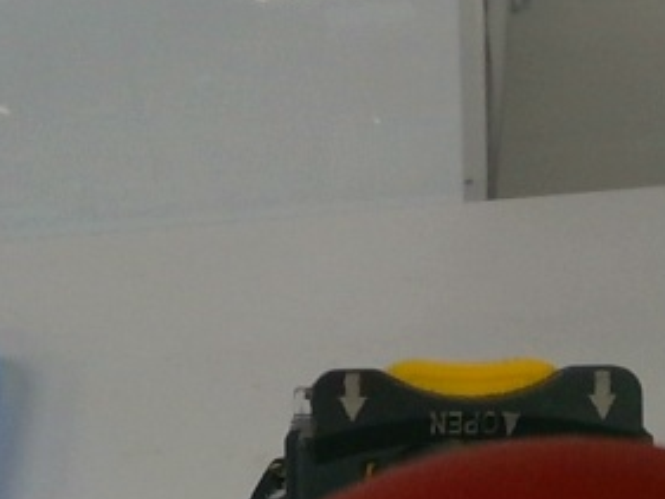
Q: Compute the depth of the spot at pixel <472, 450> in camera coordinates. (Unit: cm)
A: 8.9
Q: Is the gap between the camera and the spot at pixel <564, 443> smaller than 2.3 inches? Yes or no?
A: no
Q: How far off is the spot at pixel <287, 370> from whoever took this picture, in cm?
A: 59.3
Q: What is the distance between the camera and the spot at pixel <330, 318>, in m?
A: 0.634
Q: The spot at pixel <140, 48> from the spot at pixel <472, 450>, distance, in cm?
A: 65.5
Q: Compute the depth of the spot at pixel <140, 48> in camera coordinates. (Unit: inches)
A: 27.7
